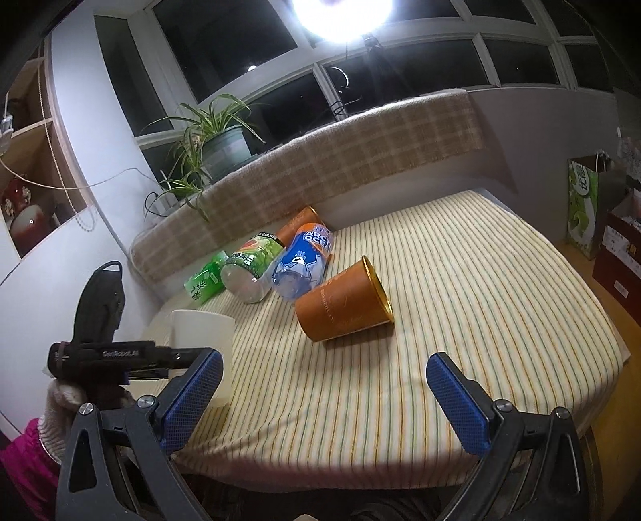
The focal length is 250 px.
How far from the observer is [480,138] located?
14.16 inches

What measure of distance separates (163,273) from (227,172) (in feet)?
1.126

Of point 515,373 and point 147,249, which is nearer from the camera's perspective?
point 515,373

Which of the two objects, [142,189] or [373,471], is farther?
[142,189]

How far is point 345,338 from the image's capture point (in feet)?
0.868

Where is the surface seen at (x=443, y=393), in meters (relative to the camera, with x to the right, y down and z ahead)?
(0.051, 0.049, 0.088)

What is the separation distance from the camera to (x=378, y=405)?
0.611 ft

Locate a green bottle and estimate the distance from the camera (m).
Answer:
(204, 281), 0.476 m

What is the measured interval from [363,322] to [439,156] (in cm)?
38.1

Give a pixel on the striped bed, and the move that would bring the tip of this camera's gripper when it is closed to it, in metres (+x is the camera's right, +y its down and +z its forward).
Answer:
(461, 321), offset (0.136, 0.006, 0.084)

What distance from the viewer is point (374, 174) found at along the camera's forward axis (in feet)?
1.456

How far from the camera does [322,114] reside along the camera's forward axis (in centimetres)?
102.3

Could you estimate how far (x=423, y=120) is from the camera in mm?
367

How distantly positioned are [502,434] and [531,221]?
673mm

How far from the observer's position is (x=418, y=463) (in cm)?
13.3

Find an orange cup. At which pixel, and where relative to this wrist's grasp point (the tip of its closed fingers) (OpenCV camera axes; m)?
[345,307], offset (0.020, -0.009, 0.101)

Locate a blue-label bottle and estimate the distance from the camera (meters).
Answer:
(303, 263), 0.319 meters

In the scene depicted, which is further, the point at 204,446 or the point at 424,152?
the point at 424,152

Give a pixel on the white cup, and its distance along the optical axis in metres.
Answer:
[202, 337], 0.224 metres

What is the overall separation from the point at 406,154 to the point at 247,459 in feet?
1.729

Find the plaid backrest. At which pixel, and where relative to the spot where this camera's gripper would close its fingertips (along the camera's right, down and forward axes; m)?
[321,160], offset (-0.003, -0.259, 0.302)

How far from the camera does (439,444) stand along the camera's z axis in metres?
0.136

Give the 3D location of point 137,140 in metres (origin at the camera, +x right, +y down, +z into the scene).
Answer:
(-0.735, -0.550, 0.657)
